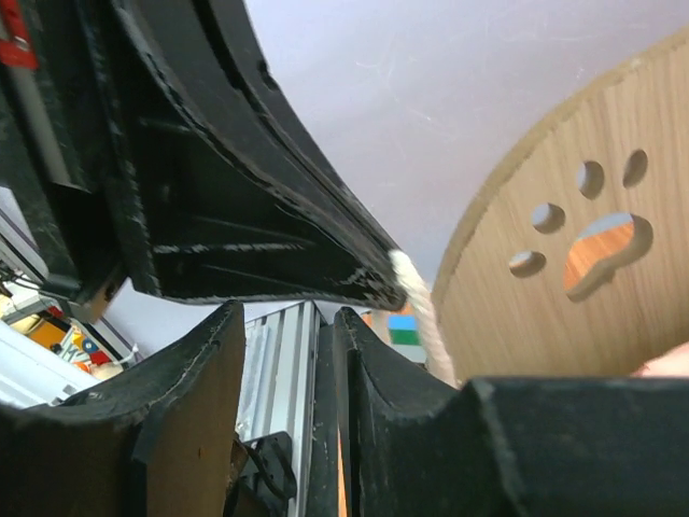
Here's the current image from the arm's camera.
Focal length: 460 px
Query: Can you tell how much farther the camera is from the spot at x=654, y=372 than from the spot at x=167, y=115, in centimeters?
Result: 10
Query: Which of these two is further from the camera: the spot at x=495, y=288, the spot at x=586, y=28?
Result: spot at x=586, y=28
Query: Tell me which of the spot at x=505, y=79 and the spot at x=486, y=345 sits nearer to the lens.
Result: spot at x=486, y=345
